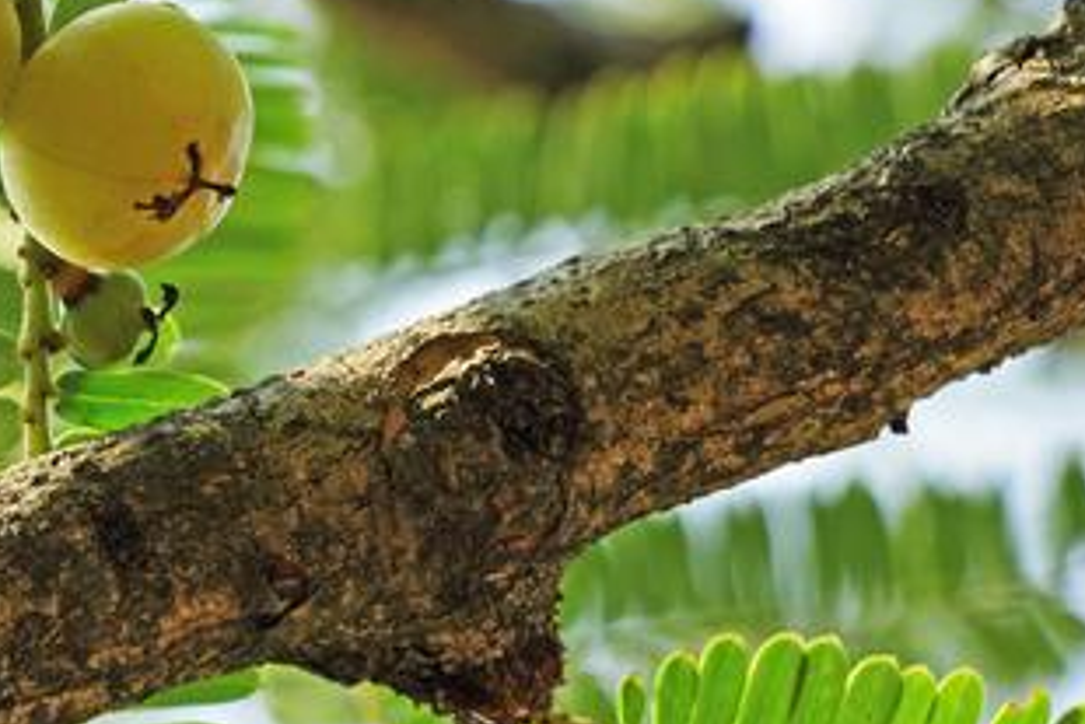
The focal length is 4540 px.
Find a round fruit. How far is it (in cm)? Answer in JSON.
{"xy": [127, 134], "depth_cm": 37.8}
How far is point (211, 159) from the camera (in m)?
0.39
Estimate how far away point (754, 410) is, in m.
0.37
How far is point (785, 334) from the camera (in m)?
0.37
